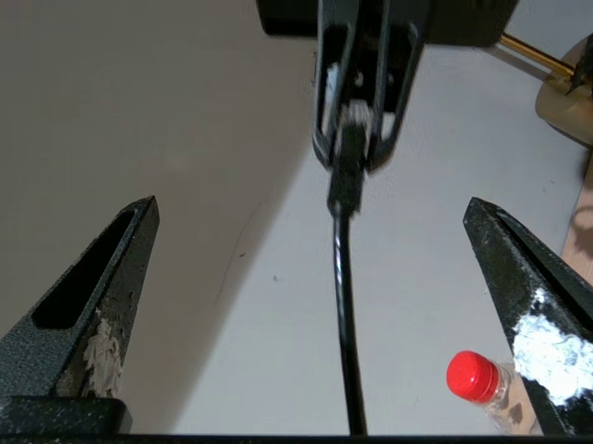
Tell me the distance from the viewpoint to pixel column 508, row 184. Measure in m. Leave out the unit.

0.548

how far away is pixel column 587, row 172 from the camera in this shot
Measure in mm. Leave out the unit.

563

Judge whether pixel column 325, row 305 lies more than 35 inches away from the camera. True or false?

false

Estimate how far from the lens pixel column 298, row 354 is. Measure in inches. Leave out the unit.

18.3

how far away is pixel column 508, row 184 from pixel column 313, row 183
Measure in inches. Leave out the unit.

10.5

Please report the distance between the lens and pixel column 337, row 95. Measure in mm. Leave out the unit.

158

